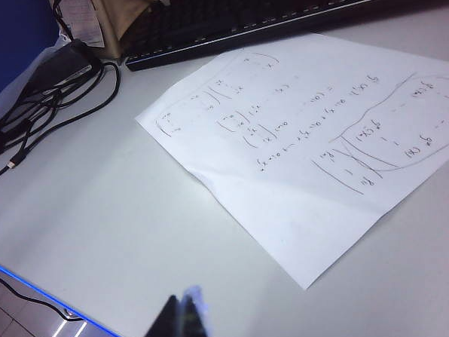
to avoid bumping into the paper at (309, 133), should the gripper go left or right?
left
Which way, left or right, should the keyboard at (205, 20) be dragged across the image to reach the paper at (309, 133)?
right
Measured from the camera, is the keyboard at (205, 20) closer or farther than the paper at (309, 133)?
farther
